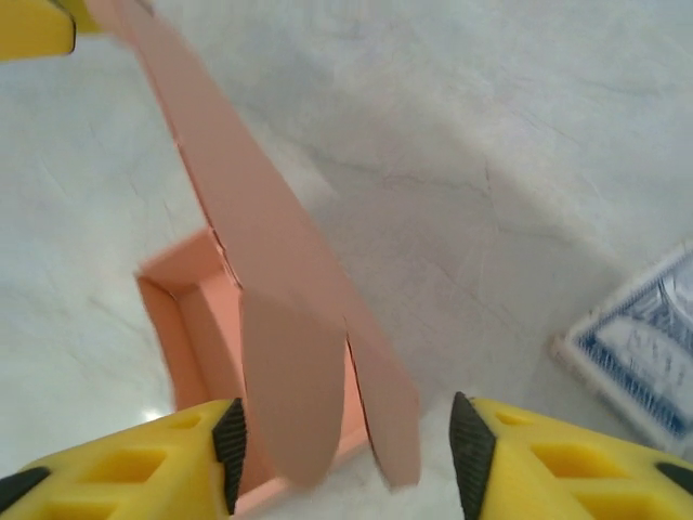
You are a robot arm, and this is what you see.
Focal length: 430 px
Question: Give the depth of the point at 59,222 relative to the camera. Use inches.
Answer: 13.9in

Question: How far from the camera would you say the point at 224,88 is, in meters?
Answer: 0.390m

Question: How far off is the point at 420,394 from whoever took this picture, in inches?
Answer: 8.8in

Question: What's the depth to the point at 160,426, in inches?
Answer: 3.0in

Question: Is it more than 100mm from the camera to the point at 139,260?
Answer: yes

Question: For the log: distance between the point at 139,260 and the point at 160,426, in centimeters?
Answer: 26.6cm

